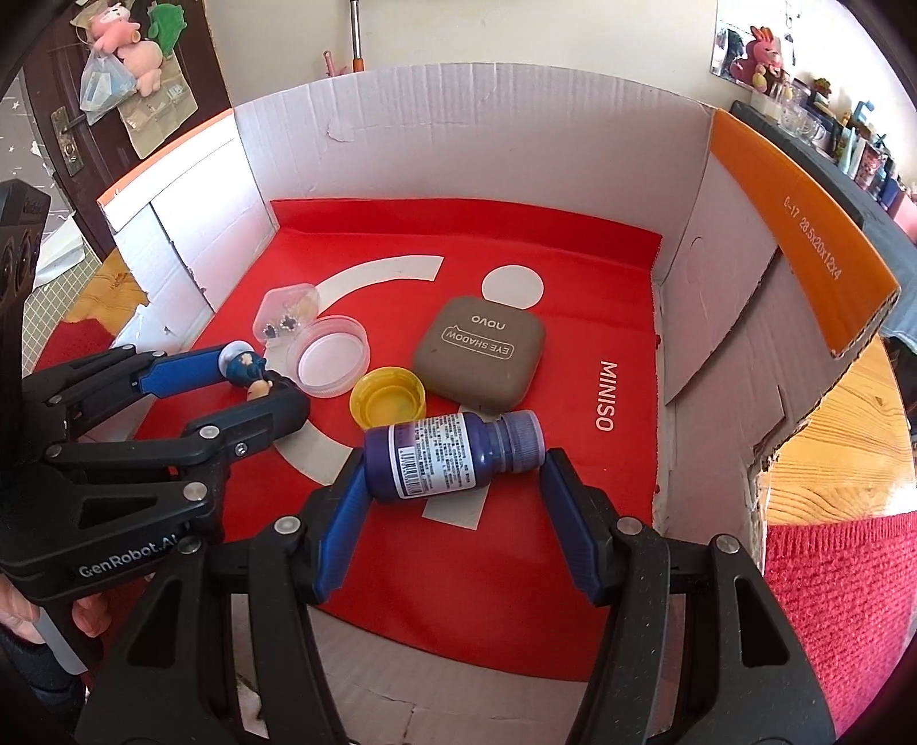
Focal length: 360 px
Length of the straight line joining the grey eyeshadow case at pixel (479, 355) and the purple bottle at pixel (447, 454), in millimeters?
45 millimeters

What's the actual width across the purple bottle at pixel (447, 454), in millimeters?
25 millimeters

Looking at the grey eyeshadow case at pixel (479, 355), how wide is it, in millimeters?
48 millimeters

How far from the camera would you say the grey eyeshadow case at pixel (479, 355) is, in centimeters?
13.9 centimeters

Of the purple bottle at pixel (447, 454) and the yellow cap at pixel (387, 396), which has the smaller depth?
the purple bottle

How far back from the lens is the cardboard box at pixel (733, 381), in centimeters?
9.1 centimeters

